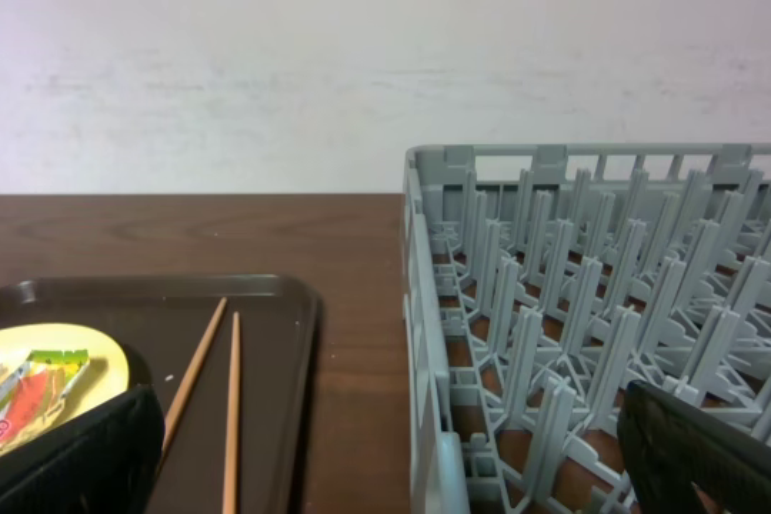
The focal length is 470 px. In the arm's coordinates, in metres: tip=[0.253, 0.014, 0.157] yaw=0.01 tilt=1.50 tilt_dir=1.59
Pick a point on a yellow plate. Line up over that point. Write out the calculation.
Yellow plate: pixel (3, 347)
Spot straight below the gripper: below the picture
Gap right in the picture ~ -0.286 m
Gap up in the picture ~ 0.193 m
Picture right, in the arm's axes = (cos(yaw), sin(yaw)) = (cos(0.01), sin(0.01)) = (1.000, 0.010)
Picture up, in the arm's axes = (-sin(yaw), cos(yaw)) = (-0.010, 1.000)
Move = gap right * picture right + gap up * picture up = -0.286 * (1.000, 0.010) + 0.193 * (-0.010, 1.000) = (-0.288, 0.190) m
New position = tip + move = (0.253, 0.014) + (-0.288, 0.190) = (-0.035, 0.204) m
Length of the move = sqrt((-0.288)**2 + 0.190**2) = 0.345 m
Lined up to begin with (within 0.02 m)? 0.345 >= 0.02, so no
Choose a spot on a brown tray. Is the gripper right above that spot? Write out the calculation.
Brown tray: pixel (149, 311)
Spot straight below the gripper: below the picture
Gap right in the picture ~ -0.206 m
Gap up in the picture ~ 0.253 m
Picture right, in the arm's axes = (cos(yaw), sin(yaw)) = (cos(0.01), sin(0.01)) = (1.000, 0.010)
Picture up, in the arm's axes = (-sin(yaw), cos(yaw)) = (-0.010, 1.000)
Move = gap right * picture right + gap up * picture up = -0.206 * (1.000, 0.010) + 0.253 * (-0.010, 1.000) = (-0.209, 0.251) m
New position = tip + move = (0.253, 0.014) + (-0.209, 0.251) = (0.044, 0.265) m
Length of the move = sqrt((-0.209)**2 + 0.251**2) = 0.327 m
Lined up (within 0.02 m)? 0.327 >= 0.02, so no
